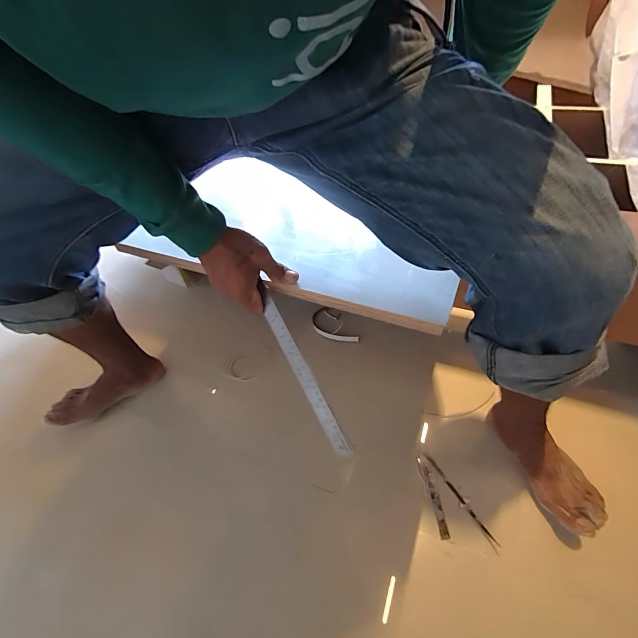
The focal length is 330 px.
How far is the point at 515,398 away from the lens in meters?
0.539

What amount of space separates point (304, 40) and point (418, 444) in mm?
622

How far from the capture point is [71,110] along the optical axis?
0.944 ft

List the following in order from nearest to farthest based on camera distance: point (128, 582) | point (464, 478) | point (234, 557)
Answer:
point (464, 478) < point (128, 582) < point (234, 557)

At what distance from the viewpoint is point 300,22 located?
197mm

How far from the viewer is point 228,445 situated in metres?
0.959

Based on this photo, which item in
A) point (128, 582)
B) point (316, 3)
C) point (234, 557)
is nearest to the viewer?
point (316, 3)

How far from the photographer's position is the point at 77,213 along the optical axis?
1.396ft

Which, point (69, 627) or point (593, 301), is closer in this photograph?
point (593, 301)

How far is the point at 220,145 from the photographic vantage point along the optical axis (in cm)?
37.5

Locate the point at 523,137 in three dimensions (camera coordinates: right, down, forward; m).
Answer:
(0.163, -0.143, 0.261)

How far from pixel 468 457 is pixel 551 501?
136 mm

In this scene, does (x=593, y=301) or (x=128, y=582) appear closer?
(x=593, y=301)

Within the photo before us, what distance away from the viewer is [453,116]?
0.276 meters

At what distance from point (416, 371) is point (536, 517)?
13.17 inches

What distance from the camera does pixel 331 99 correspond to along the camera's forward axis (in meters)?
0.305

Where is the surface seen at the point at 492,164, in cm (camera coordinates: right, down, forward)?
(14.1, -12.5, 26.7)

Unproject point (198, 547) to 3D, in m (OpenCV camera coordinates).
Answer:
(-0.285, 0.546, 0.797)

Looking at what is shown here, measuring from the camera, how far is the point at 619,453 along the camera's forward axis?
53.7 centimetres

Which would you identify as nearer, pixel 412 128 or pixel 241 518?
pixel 412 128

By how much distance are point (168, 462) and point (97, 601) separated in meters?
0.279

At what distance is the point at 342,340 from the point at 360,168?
0.526 meters

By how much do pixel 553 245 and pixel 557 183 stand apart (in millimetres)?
47
